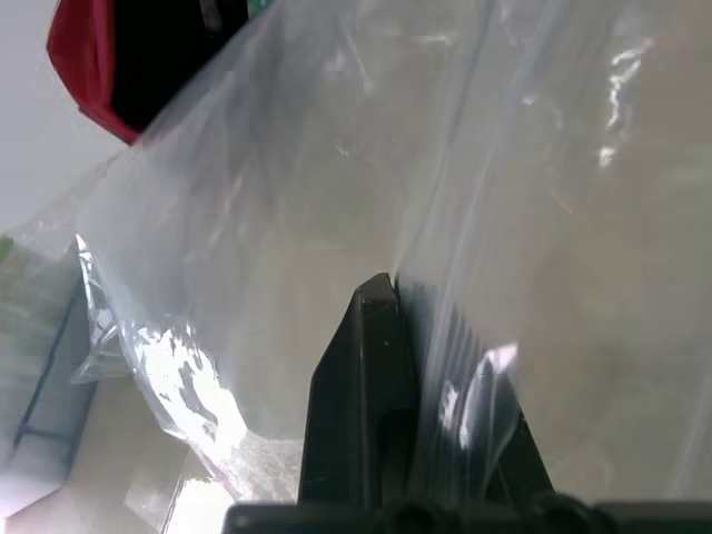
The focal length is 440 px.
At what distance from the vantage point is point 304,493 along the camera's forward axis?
0.229 feet

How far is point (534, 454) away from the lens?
76 millimetres

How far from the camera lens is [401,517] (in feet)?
0.189

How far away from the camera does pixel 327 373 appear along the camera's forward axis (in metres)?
0.070

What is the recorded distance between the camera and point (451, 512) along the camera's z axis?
5.8 centimetres

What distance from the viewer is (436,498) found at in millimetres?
76

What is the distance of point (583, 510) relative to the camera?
0.055 meters

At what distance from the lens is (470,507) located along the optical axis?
2.32 inches
